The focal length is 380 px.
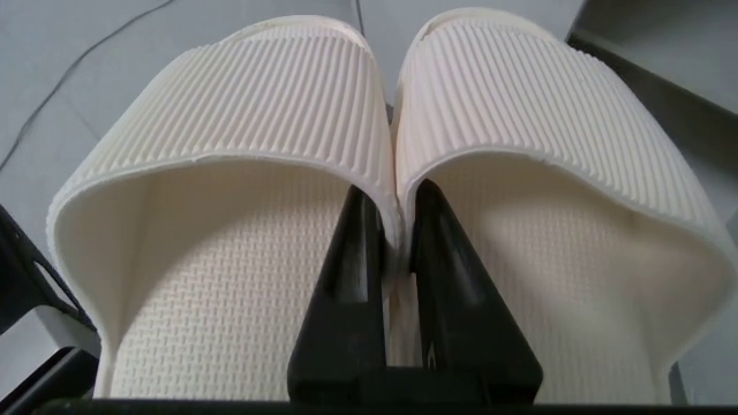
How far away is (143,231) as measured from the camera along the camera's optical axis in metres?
0.14

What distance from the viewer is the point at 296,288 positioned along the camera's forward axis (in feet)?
0.41

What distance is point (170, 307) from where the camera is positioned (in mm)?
130

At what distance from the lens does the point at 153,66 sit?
0.98 m

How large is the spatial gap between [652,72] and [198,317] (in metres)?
0.46

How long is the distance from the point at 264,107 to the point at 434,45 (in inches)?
2.97

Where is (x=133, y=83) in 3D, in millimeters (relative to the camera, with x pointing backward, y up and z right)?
(-962, 317, -606)

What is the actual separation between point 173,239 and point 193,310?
31 millimetres

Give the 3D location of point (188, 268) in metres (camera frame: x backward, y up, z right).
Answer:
(-0.137, -0.023, -0.066)

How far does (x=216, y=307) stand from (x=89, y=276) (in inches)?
1.65

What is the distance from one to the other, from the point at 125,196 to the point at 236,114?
55mm

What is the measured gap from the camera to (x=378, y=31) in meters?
0.55

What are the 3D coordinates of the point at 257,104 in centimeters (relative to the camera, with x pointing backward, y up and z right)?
(-11.4, 3.1, -3.4)

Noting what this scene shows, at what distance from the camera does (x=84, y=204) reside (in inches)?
4.58

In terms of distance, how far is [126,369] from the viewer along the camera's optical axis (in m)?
0.12

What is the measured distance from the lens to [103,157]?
0.370ft

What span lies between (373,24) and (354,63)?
0.46 metres

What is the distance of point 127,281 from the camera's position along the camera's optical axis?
13.7cm
